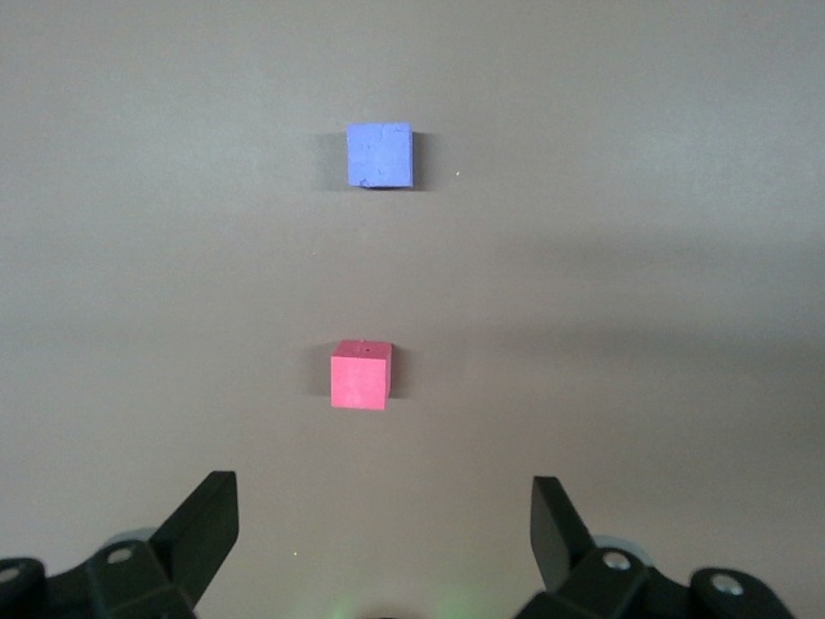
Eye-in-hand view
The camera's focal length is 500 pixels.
Does the red-pink cube at pixel (361, 374) exceed the width that fits between gripper fingers opened to 4 cm? Return a boolean. true
How must the purple-blue cube at pixel (379, 155) translate in the camera frame (left/right, up/down, forward/back) to arrive where the red-pink cube at pixel (361, 374) is? Answer in cm. Use signs: + is right and down and forward. (-2.3, 22.0, 5.5)
